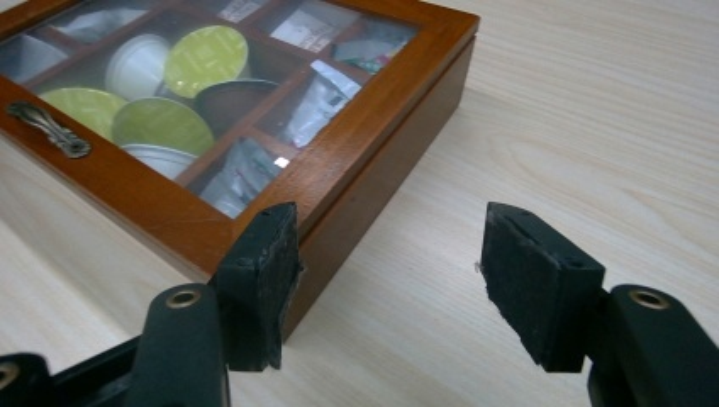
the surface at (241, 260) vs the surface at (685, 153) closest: The surface at (241, 260).
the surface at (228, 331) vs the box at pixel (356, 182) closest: The surface at (228, 331).
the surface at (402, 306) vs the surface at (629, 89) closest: The surface at (402, 306).
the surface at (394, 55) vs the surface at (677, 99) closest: The surface at (394, 55).
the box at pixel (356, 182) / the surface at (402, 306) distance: 67 mm.
